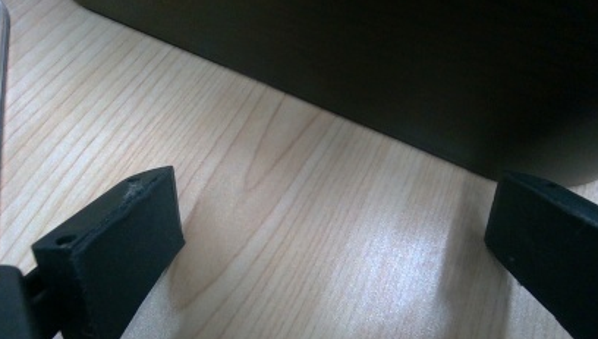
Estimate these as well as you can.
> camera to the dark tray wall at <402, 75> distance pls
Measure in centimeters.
8.4 cm
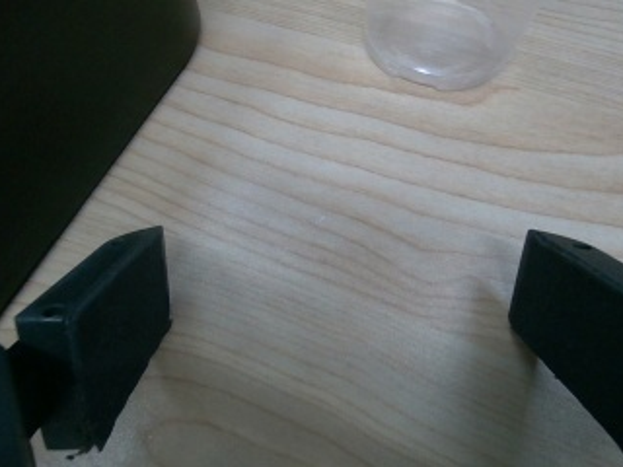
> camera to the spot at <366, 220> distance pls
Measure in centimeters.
11.4 cm
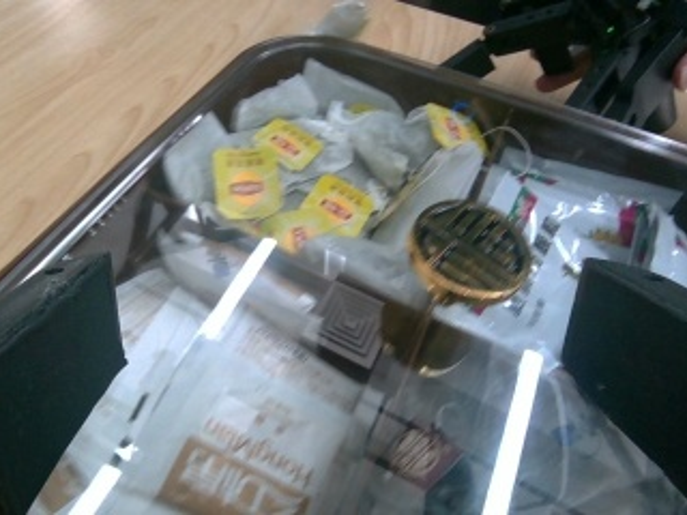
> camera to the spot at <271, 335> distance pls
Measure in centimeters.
16.4 cm
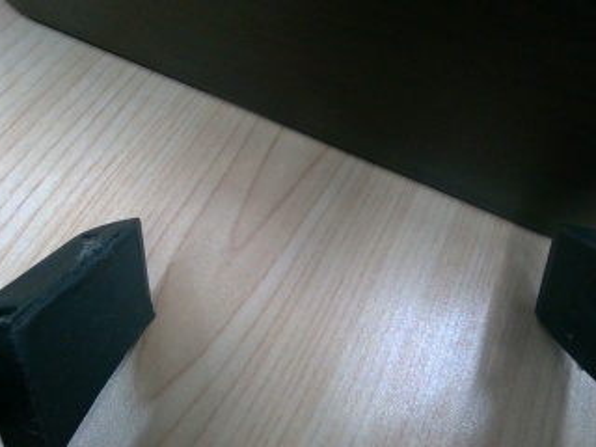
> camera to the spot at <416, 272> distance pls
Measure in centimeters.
9.9 cm
